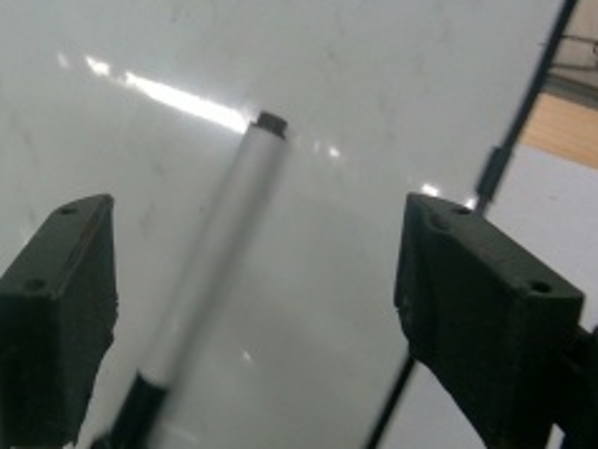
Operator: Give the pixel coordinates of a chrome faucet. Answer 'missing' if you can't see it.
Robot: missing
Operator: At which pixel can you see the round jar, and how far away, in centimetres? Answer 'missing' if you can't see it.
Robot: missing
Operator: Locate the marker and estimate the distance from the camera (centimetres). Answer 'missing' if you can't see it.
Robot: (218, 256), 14.9 cm
